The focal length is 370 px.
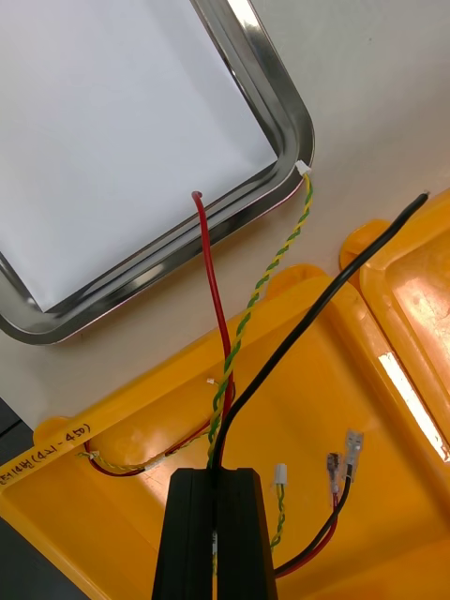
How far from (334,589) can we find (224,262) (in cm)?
36.0

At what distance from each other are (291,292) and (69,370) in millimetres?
206

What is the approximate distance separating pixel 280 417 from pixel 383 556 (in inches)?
7.81

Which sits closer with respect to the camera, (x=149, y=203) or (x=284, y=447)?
(x=149, y=203)

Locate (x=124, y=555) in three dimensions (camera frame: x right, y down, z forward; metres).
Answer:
(-0.086, 0.237, 0.339)

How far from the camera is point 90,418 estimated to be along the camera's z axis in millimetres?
248

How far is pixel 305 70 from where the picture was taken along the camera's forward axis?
24.0cm

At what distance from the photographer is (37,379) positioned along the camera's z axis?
31.8 centimetres

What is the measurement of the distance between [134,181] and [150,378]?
0.137 metres

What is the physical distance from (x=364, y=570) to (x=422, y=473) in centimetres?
12.9

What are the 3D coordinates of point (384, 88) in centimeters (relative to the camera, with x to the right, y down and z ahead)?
(11.1, -14.0, 24.2)

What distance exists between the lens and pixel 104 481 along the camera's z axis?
13.65 inches

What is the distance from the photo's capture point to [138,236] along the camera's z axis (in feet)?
0.894

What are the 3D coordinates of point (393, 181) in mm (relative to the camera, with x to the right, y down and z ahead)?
(125, -84, 260)

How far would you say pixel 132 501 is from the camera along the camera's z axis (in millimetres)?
354

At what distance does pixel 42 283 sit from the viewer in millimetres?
286

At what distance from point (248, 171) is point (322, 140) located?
0.180 feet

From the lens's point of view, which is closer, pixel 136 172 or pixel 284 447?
pixel 136 172

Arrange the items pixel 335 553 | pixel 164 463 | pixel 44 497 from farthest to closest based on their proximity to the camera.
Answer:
pixel 335 553, pixel 164 463, pixel 44 497

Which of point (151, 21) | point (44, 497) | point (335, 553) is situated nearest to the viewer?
point (151, 21)

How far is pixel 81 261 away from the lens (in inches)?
11.01

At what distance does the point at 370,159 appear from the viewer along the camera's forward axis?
0.840 feet

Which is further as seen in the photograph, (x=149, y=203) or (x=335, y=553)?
(x=335, y=553)
